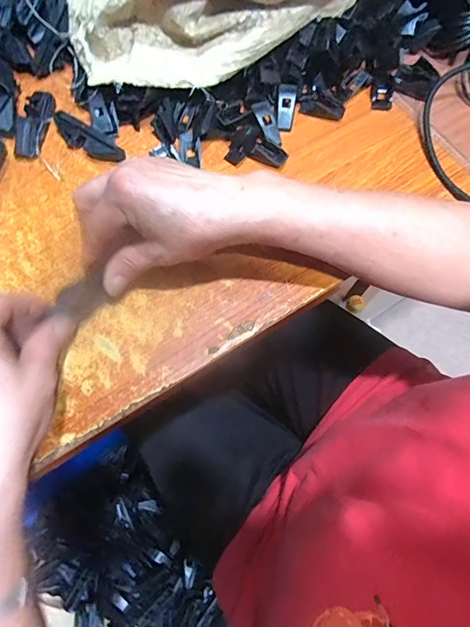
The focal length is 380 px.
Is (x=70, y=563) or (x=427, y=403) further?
(x=70, y=563)

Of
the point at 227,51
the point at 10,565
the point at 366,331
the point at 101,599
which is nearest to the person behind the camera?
the point at 10,565

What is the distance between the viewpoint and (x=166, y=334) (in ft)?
0.982

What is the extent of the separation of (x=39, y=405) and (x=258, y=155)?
0.885 feet

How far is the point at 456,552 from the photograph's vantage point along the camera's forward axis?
18.2 centimetres

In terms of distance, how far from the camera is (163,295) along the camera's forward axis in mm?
309

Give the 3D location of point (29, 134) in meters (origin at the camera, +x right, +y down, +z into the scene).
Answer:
(-0.185, -0.161, 0.345)

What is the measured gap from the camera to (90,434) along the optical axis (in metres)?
0.273

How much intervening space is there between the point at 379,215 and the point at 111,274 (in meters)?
0.196

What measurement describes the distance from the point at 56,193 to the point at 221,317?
0.190m

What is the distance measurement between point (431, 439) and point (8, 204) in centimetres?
37.9

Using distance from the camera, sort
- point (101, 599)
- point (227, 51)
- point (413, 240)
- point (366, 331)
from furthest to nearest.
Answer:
point (101, 599) > point (366, 331) > point (227, 51) > point (413, 240)

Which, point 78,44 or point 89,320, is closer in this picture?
point 89,320

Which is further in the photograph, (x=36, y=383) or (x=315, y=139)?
(x=315, y=139)

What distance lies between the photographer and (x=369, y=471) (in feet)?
0.844

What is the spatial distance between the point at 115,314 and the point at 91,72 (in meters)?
0.228

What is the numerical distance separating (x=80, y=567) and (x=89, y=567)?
0.066ft

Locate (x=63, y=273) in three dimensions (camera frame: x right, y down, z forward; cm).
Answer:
(-14.1, -3.3, 31.4)

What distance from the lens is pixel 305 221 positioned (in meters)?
0.258

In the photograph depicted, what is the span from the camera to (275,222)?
0.255 metres

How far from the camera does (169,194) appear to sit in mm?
246

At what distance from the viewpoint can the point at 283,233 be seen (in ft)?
0.848

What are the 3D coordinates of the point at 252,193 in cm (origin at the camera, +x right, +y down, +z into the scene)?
(1.2, -8.1, 25.8)
